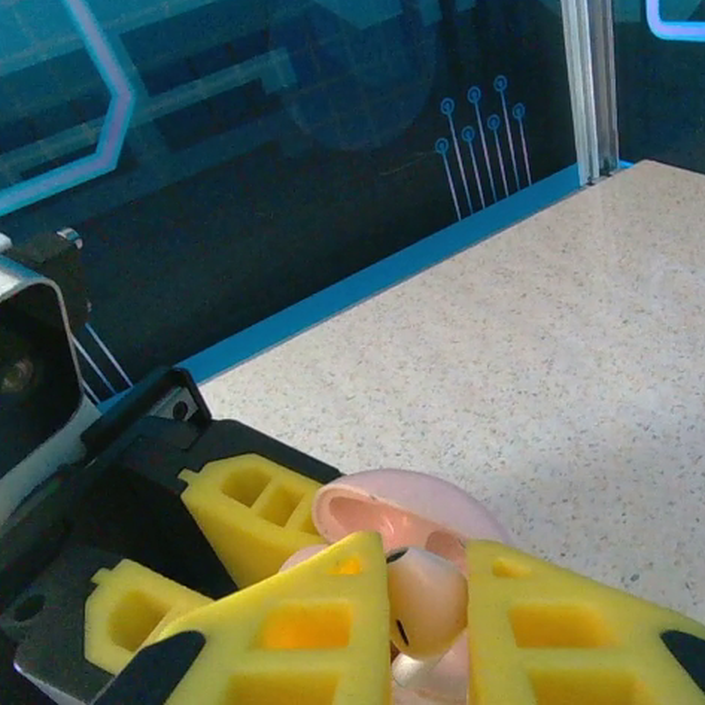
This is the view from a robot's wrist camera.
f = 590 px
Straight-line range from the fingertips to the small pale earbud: 1.2 centimetres.
